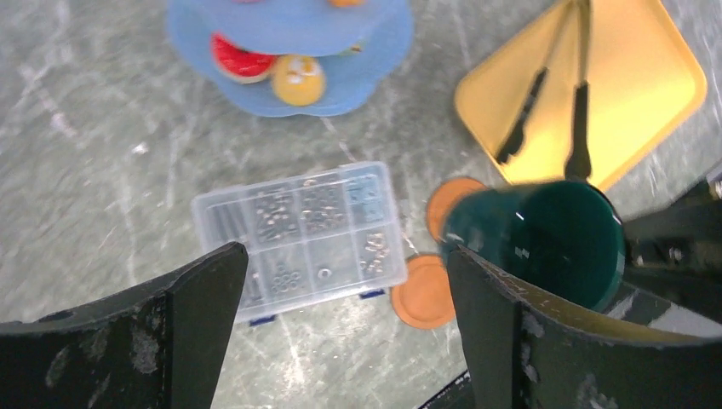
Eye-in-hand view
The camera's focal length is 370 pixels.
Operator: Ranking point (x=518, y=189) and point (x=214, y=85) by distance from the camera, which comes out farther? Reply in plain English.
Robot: Point (x=214, y=85) is the farther one.
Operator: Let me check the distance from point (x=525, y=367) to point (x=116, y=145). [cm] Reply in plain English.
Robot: They're about 43.4 cm apart.
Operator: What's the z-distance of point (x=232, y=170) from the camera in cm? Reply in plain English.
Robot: Around 40.4 cm.
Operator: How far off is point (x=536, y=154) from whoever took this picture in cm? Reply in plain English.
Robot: Maybe 45.8 cm.
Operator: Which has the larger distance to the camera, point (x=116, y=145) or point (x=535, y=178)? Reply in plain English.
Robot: I'd go with point (x=535, y=178).
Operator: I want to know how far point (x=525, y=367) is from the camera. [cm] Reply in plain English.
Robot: About 8.0 cm from the camera.
